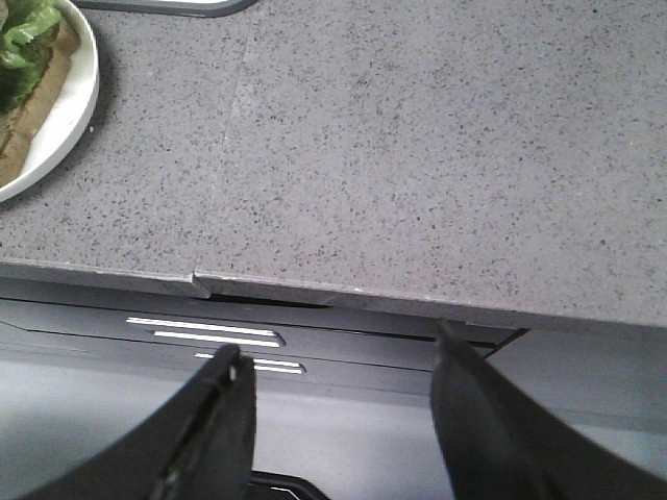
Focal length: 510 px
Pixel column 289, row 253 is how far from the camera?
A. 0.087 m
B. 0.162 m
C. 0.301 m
C
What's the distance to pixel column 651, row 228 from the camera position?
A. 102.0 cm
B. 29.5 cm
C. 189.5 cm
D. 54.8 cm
B
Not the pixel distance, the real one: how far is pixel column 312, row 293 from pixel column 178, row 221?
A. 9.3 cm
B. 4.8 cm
A
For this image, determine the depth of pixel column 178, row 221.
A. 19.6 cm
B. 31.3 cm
B
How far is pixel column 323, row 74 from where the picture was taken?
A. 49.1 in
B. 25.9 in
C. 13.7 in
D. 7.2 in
C
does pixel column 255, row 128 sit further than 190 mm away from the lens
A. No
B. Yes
B
